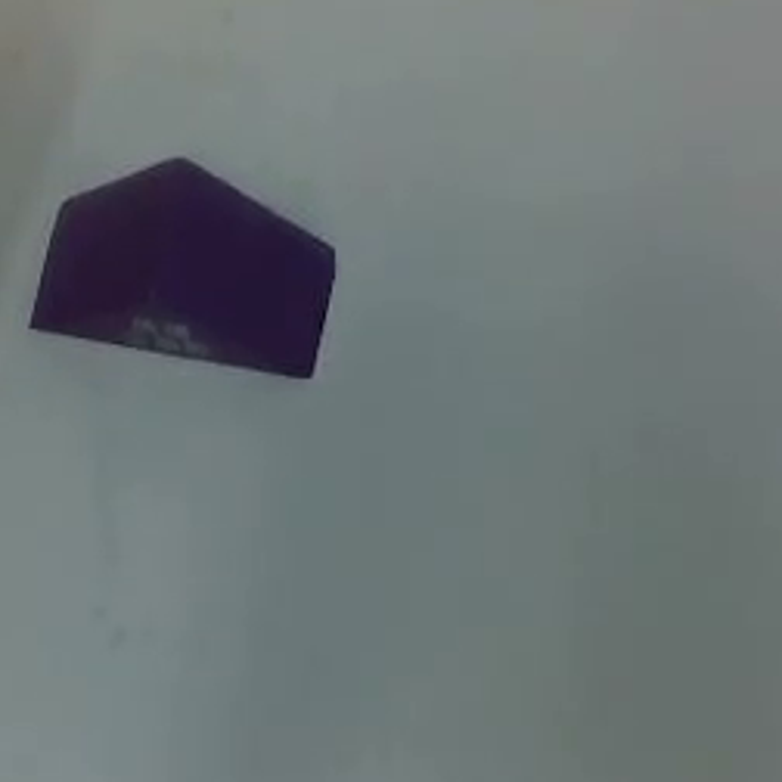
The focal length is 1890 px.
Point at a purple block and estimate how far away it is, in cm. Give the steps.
Location: (166, 265)
Endpoints: (53, 232), (330, 288)
Span in pixels = √((330 − 53)² + (288 − 232)²) = 283 px
Physical span ≈ 5.7 cm
Distance from the camera = focal length × physical span ÷ span in pixels = 1890 × 5.7 ÷ 283 = 38.1 cm
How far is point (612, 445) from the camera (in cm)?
37.5
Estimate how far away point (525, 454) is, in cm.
37.5
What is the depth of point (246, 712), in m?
0.36
